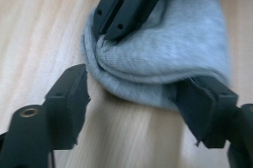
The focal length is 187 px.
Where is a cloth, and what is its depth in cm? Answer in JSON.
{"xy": [161, 48], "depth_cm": 8.3}
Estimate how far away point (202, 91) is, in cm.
7.3
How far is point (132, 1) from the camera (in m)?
0.086
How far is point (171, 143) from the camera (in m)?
0.105
